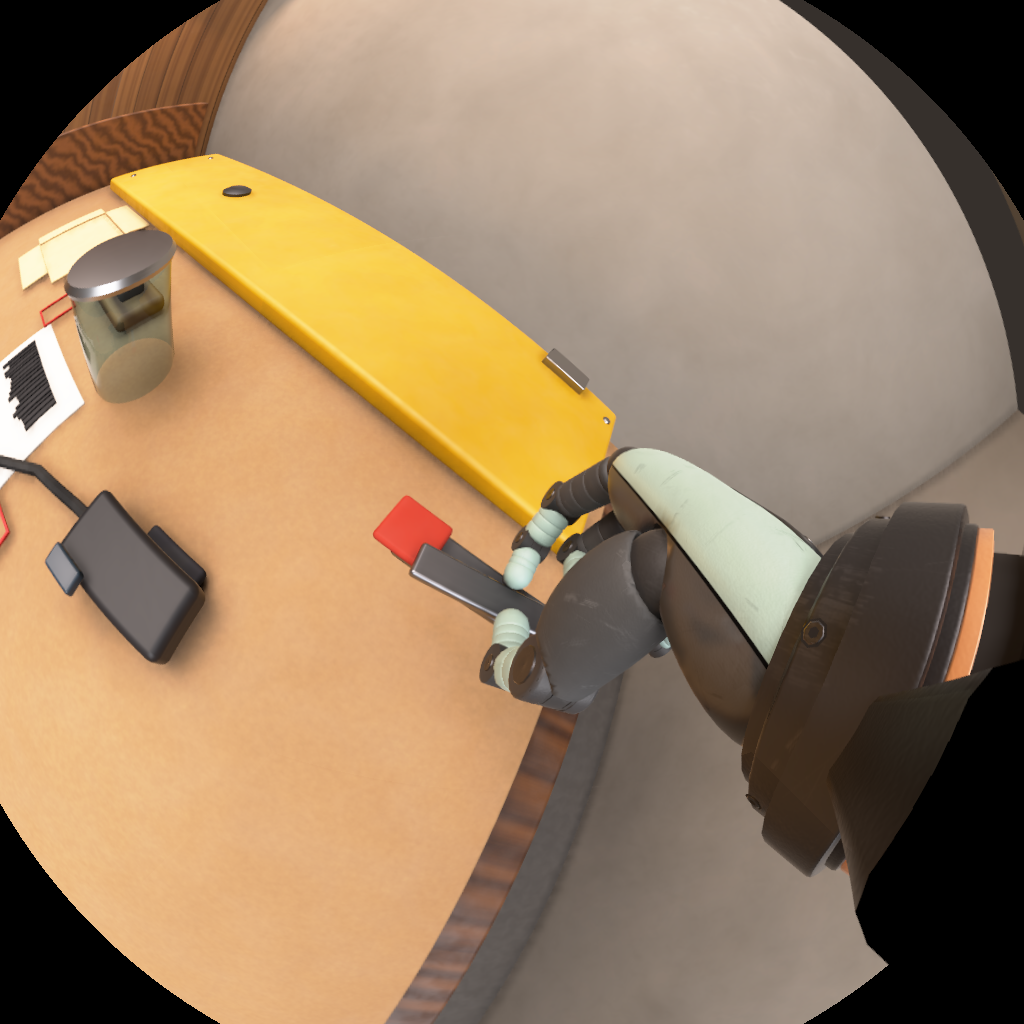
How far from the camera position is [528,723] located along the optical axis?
278mm

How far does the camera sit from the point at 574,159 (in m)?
0.512

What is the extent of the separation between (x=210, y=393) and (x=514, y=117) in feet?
2.933

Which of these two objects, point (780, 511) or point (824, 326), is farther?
point (780, 511)

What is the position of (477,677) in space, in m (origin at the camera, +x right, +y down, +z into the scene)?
(-0.029, 0.139, 0.275)

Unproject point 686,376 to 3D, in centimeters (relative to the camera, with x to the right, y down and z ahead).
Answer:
(44.7, -34.7, 79.0)

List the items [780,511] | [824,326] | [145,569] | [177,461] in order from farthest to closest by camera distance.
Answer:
[780,511], [824,326], [177,461], [145,569]

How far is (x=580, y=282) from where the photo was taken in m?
0.731

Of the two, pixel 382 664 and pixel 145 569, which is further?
pixel 382 664

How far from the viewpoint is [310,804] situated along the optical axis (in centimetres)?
15.6

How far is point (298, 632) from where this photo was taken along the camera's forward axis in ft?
0.699

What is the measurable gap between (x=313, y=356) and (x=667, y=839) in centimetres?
134.7

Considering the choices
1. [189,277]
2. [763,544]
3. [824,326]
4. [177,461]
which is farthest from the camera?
[824,326]

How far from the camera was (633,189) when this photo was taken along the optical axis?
525mm

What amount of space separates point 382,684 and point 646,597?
230 mm

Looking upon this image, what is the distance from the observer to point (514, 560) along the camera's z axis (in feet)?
0.531

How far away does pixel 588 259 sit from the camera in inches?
26.92

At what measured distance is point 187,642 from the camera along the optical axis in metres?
0.159

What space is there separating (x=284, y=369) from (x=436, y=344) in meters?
0.184

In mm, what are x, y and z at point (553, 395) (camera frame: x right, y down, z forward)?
(59, -166, 487)

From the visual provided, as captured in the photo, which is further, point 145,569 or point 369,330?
point 369,330

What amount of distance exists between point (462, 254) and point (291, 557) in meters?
0.897

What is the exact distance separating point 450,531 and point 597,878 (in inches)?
51.17
